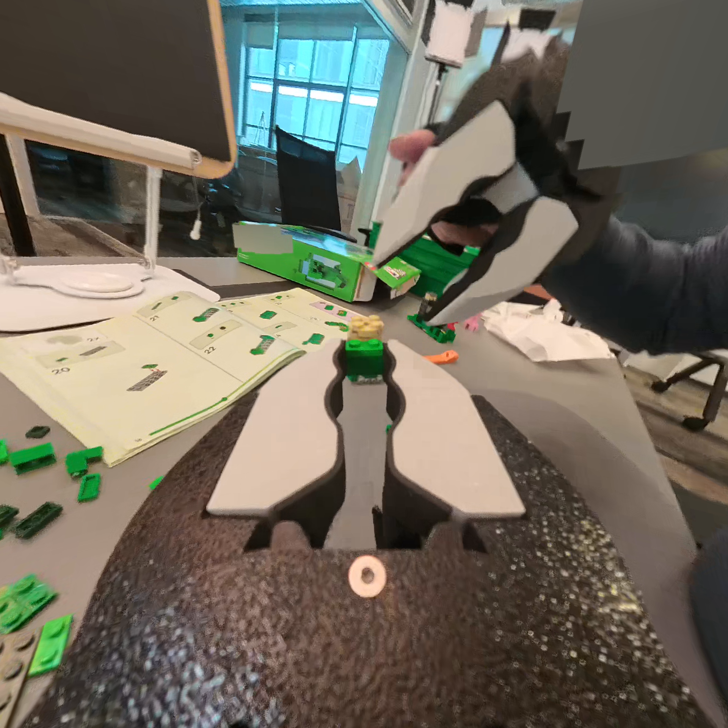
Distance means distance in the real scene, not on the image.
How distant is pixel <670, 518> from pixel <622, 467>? 5.9 centimeters
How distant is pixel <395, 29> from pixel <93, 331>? 461.2 centimeters
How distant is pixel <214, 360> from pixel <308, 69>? 601.3 centimeters
